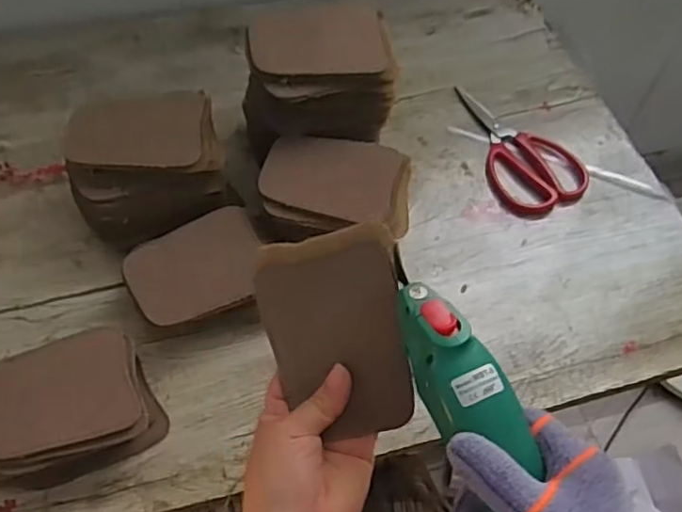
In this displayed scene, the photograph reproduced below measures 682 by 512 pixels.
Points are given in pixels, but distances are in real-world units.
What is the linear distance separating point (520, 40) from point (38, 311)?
650 millimetres

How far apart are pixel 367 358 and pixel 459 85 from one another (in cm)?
49.6

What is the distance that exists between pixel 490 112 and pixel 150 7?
1.532ft

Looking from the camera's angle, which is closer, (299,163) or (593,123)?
(299,163)

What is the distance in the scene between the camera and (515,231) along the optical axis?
66.0 centimetres

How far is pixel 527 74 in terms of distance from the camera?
81.4 cm

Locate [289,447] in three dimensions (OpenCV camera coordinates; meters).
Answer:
(-0.030, 0.112, 0.359)

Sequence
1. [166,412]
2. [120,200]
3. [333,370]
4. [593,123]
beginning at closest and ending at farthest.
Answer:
1. [333,370]
2. [166,412]
3. [120,200]
4. [593,123]

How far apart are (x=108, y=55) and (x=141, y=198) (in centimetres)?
30.6

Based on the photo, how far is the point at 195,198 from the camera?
59.8 centimetres

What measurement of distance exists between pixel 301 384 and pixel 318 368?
0.052 feet

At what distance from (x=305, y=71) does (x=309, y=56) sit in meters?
0.019

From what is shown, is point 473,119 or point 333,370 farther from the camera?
point 473,119

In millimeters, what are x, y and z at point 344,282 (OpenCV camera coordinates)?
(2, 17, 386)

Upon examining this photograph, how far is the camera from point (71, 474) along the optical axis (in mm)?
482

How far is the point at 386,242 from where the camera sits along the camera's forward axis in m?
0.372

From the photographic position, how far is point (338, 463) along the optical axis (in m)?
0.375

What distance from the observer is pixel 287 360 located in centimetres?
40.2

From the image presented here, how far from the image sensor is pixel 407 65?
0.806 metres

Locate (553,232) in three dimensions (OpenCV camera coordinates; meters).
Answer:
(0.218, -0.022, 0.663)

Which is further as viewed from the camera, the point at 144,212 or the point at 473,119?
the point at 473,119

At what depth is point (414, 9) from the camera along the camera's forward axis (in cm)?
88.9

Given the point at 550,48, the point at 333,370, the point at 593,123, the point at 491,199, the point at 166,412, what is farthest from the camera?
the point at 550,48
